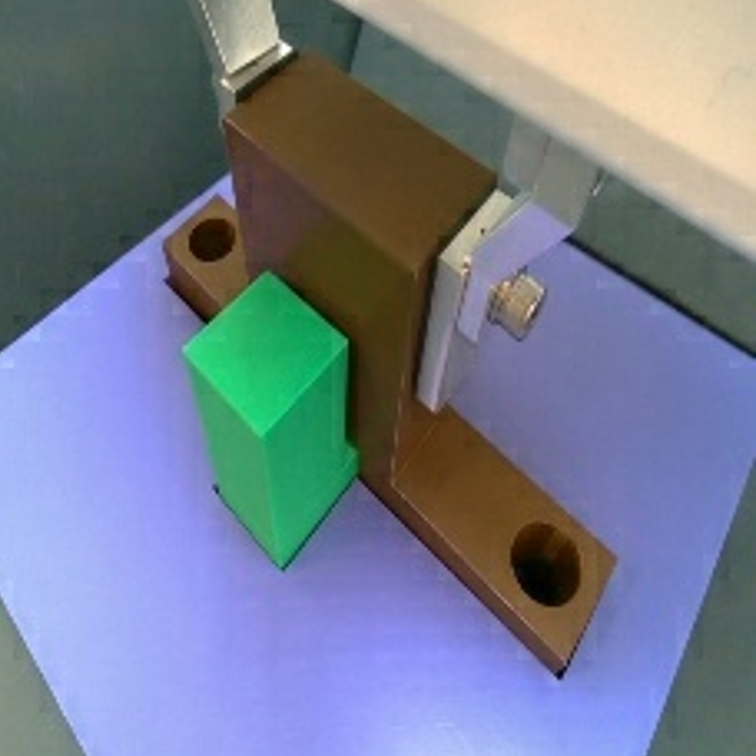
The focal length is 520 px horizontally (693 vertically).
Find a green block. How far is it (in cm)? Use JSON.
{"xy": [266, 419], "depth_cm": 12.2}
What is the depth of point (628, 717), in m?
0.138
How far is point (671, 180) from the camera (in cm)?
6.2
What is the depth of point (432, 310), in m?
0.118
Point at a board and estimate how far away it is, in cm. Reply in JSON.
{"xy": [107, 469], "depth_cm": 17.7}
